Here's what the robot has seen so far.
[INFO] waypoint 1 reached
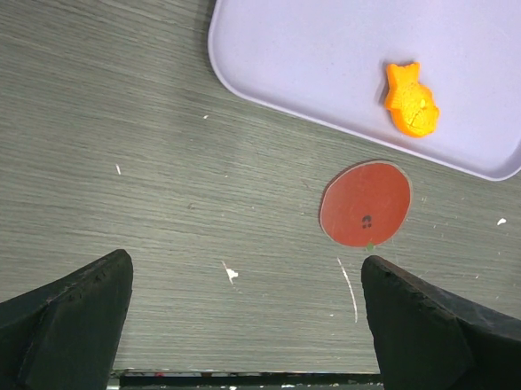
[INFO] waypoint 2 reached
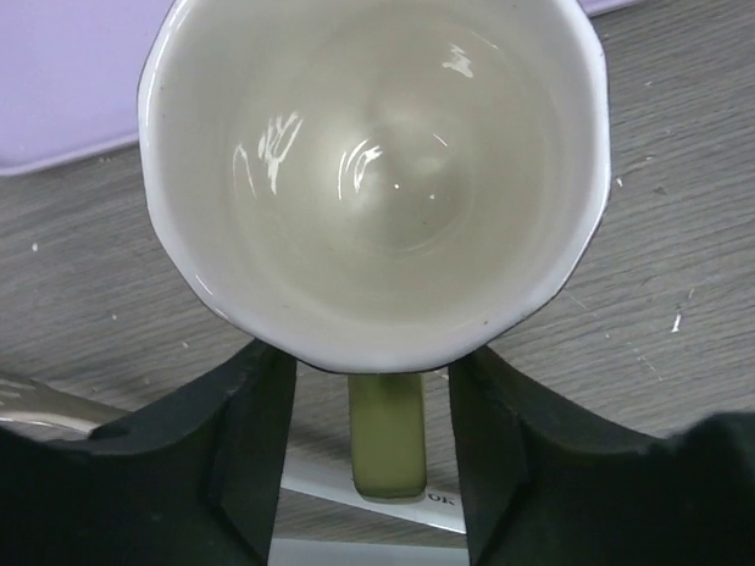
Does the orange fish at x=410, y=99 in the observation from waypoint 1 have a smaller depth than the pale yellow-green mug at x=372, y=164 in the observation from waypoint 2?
No.

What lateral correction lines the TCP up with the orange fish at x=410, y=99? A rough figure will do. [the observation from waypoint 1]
12 cm to the right.

